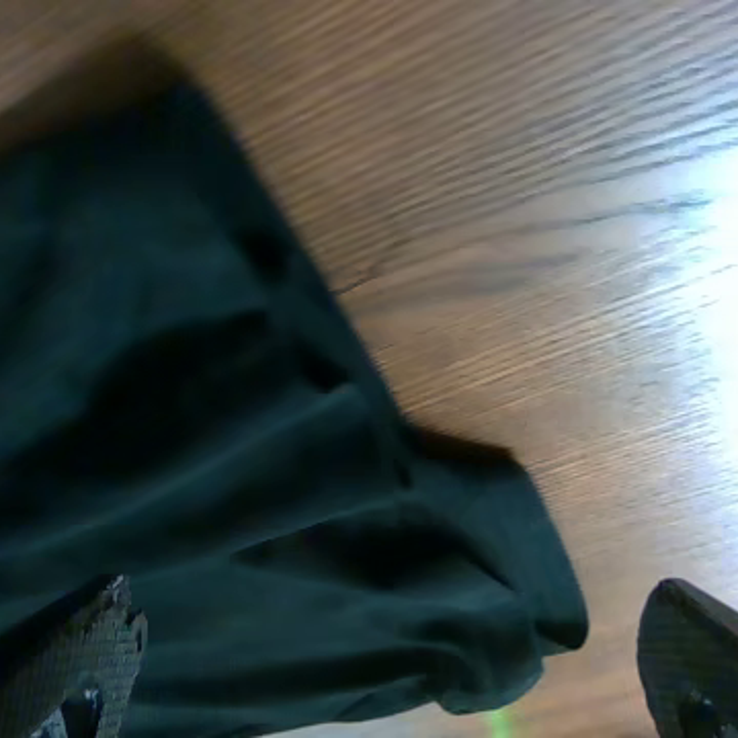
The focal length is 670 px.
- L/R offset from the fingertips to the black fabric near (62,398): 0.092 m left
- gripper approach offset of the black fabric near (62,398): 0.094 m
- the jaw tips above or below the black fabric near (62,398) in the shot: below
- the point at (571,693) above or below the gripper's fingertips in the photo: below
